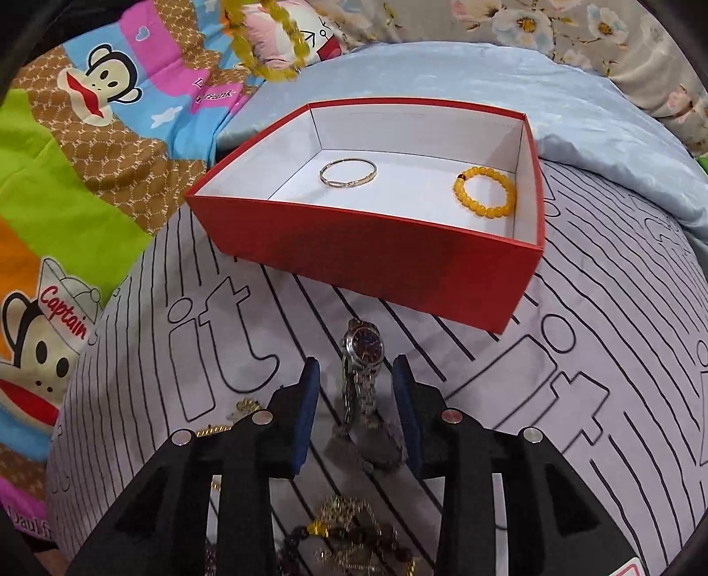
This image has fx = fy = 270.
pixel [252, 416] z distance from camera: 7.7 centimeters
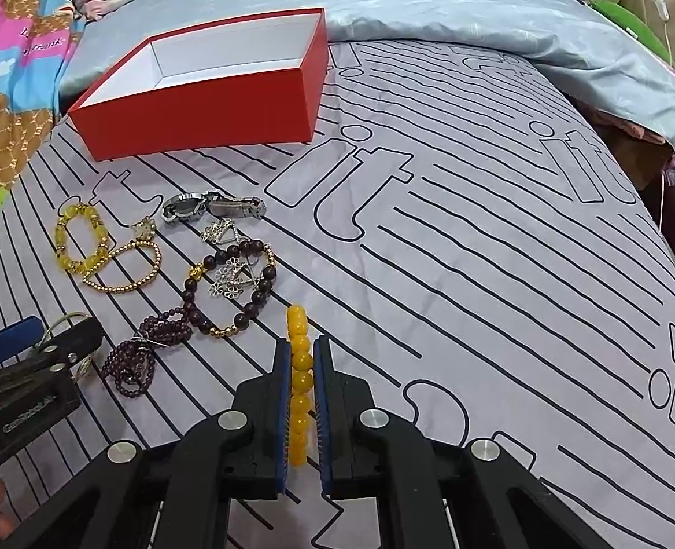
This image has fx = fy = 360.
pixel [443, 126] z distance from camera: 27.8 centimeters
